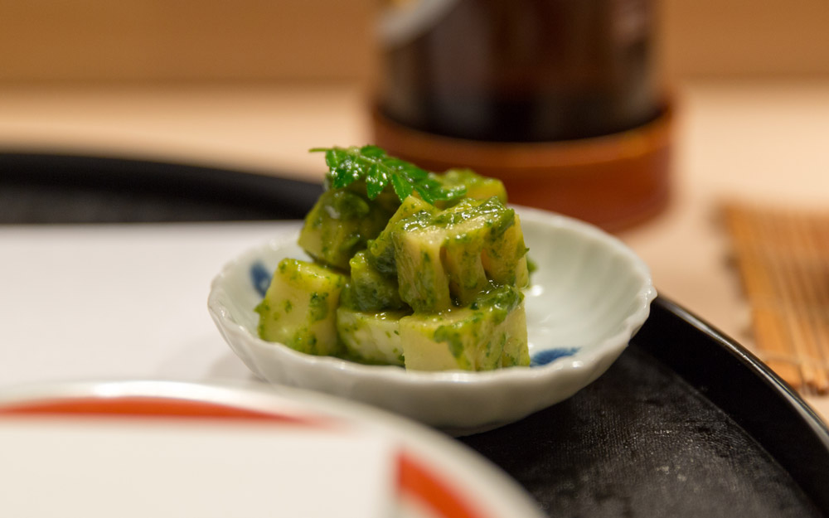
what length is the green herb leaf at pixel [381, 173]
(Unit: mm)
35 mm or so.
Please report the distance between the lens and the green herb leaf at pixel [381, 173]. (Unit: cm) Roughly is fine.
It's about 28 cm away.
